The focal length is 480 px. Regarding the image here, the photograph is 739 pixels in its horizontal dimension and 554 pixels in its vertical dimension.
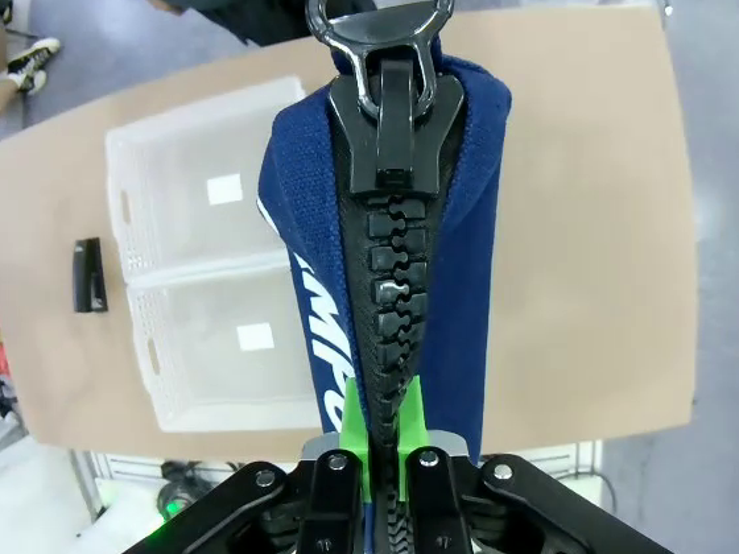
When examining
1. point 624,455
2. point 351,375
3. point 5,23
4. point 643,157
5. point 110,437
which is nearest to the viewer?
point 351,375

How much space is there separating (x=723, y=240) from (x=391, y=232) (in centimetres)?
173.4

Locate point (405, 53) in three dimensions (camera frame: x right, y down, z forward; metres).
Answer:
(0.009, -0.054, 0.107)

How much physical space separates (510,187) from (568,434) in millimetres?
349

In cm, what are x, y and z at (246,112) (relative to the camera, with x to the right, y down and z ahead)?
(-16.7, -22.1, 60.5)

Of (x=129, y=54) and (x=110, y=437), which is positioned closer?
(x=110, y=437)

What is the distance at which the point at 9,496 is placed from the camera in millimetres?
1361

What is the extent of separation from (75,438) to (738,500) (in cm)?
232.6

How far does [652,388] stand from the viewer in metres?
0.58

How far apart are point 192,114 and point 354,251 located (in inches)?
22.01

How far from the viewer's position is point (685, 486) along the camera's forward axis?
1.47 metres

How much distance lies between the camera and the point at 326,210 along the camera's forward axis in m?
0.10

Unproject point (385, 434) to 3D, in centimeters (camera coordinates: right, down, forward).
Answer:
(0.4, 3.9, 11.4)

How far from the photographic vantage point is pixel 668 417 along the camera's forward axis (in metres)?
0.58

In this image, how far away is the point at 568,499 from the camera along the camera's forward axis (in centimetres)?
8.8

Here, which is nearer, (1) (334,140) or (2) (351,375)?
(1) (334,140)

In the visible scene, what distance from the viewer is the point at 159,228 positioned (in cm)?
65.2

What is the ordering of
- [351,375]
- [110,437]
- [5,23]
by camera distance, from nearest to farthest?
[351,375], [110,437], [5,23]

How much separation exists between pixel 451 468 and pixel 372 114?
82mm

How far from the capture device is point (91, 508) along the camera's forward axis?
180.1 centimetres

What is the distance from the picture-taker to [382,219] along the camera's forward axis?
0.10 m

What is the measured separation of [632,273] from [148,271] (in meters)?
0.66

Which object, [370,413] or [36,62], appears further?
[36,62]
